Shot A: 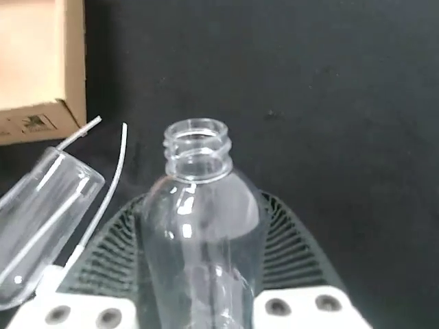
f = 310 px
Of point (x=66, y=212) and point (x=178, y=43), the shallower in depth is point (x=66, y=212).
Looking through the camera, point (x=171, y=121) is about two hundred forty-nine millimetres away.
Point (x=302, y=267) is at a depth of one hundred two millimetres.
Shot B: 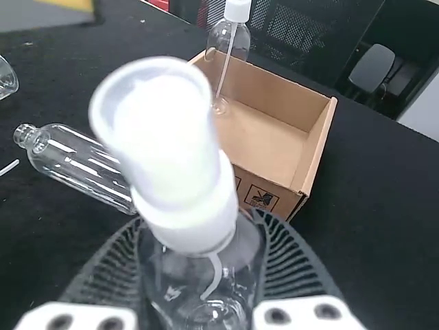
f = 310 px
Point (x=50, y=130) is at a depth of two hundred forty-one millimetres.
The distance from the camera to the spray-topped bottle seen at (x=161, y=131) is sixty-one millimetres.
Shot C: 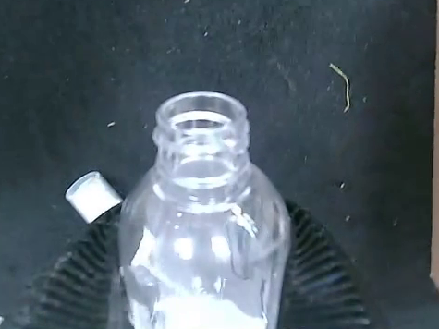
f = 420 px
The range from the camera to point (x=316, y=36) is one hundred sixty-six millimetres.
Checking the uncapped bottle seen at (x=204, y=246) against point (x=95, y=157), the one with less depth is the uncapped bottle seen at (x=204, y=246).
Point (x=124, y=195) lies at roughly two hundred two millimetres from the camera.
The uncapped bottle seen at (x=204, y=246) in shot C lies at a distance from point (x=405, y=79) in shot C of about one hundred nineteen millimetres.
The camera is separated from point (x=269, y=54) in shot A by two hundred eighty millimetres.
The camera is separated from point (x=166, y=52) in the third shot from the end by two hundred seventy-four millimetres.
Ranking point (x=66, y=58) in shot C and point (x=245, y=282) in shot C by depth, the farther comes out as point (x=66, y=58) in shot C.
